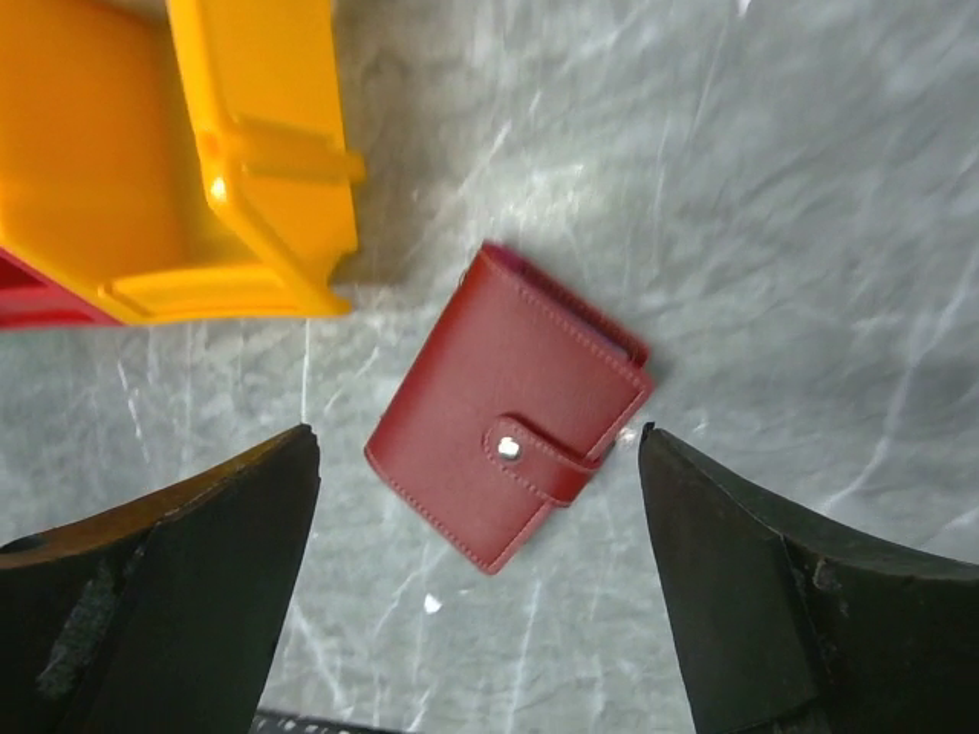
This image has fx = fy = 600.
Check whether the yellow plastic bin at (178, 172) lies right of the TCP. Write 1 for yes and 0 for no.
0
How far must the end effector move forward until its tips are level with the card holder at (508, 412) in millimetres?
Approx. 45 mm.
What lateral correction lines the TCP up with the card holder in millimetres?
My estimate is 8 mm right.
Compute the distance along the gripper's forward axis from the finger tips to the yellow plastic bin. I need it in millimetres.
165 mm more.
